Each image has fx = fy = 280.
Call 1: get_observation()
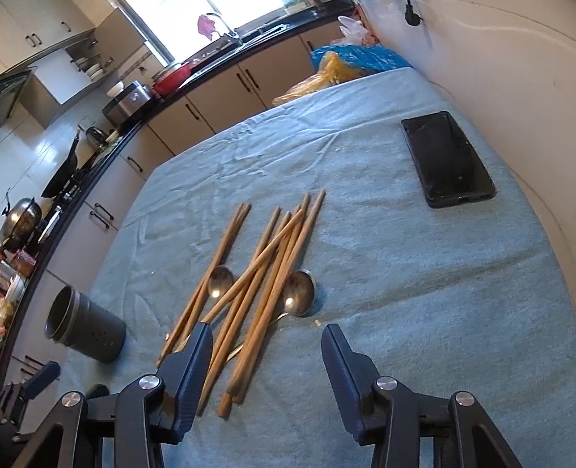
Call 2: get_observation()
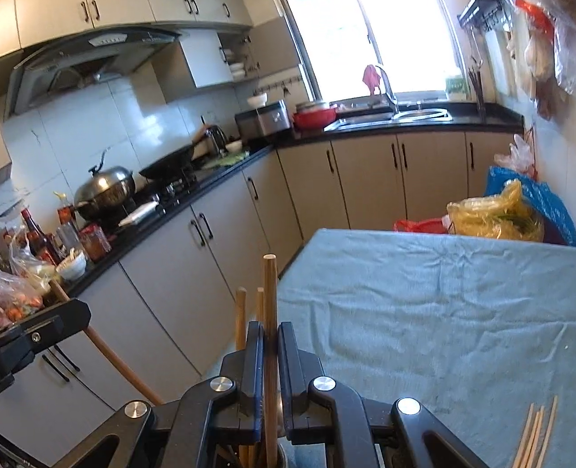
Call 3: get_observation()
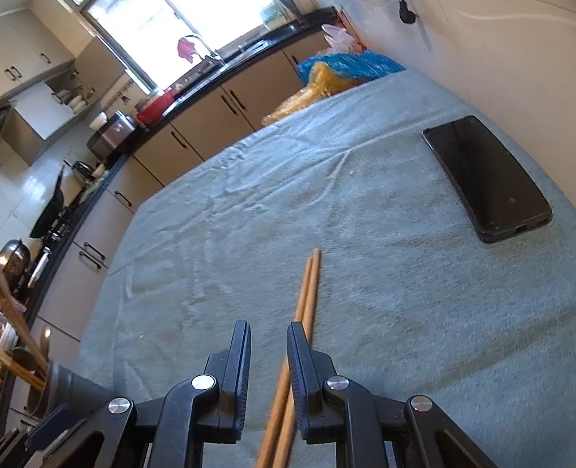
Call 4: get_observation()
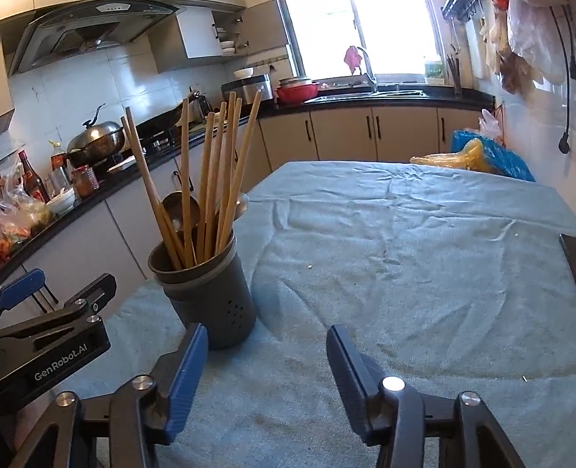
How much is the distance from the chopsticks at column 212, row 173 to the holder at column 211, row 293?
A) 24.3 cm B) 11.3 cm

B)

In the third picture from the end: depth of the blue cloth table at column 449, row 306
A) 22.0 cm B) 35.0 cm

B)

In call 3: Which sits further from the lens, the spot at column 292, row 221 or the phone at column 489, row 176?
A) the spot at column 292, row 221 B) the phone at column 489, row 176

A)

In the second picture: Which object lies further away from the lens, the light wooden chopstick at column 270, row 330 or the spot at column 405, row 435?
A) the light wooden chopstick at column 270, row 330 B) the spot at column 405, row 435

A)

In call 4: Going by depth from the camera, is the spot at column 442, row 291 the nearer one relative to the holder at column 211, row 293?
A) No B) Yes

A)

